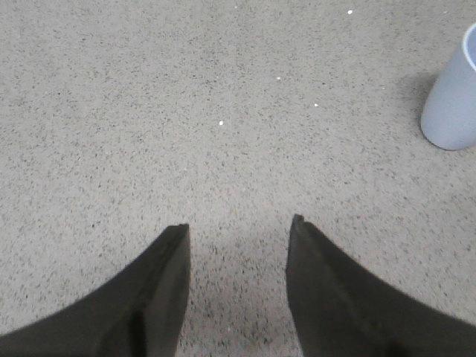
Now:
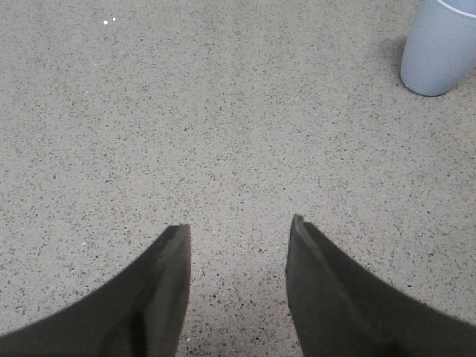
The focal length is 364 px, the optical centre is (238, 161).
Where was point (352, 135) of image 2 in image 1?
[366, 199]
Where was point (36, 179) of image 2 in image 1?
[26, 252]
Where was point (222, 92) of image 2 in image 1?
[225, 143]
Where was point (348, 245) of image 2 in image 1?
hidden
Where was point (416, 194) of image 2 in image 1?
[433, 274]
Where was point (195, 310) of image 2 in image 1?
out of view
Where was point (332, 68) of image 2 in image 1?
[345, 112]
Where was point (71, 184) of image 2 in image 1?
[64, 259]
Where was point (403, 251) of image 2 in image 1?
hidden
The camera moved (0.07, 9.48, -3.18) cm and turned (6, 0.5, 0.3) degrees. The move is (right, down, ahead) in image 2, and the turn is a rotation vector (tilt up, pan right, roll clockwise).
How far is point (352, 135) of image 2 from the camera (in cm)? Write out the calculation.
Match in image 1: (366, 199)
Lens distortion: small
Corrected for the turn = (366, 199) rotated by (-6, -0.5, -0.3) degrees = (365, 237)
Parallax in y = 237 − 135 = 102 px
Pixels from centre = 237 − 161 = 76 px
Depth = (focal length × move down − pixels from centre × move ahead) ÷ parallax = (364 × 9.48 − 76 × (-3.18)) ÷ 102 = (3450.72 − (-241.68)) ÷ 102 = 3692.4 ÷ 102 = 36.2 cm
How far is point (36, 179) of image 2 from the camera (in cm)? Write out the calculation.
Match in image 1: (26, 252)
Lens distortion: small
Corrected for the turn = (26, 252) rotated by (-6, -0.5, -0.3) degrees = (15, 296)
Parallax in y = 296 − 179 = 117 px
Pixels from centre = 296 − 161 = 135 px
Depth = (focal length × move down − pixels from centre × move ahead) ÷ parallax = (364 × 9.48 − 135 × (-3.18)) ÷ 117 = (3450.72 − (-429.3)) ÷ 117 = 3880.02 ÷ 117 = 33.2 cm
